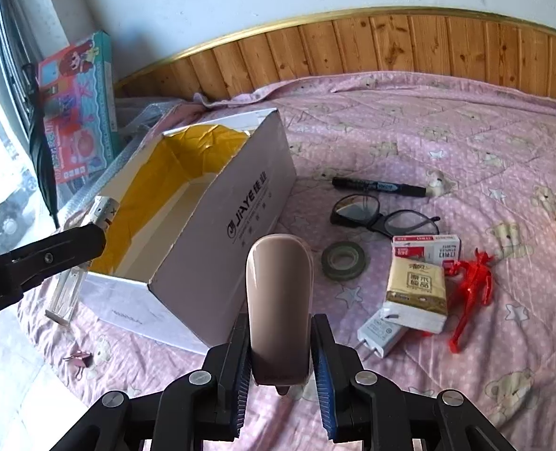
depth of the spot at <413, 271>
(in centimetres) roughly 23.6 cm
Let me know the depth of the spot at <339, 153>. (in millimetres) roughly 472 mm
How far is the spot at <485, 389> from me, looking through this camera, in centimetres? roughly 16.3 cm
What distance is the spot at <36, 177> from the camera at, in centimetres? roughly 62.6 cm
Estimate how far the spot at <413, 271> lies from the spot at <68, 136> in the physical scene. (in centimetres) roughly 101.4 cm
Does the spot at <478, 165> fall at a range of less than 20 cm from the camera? no
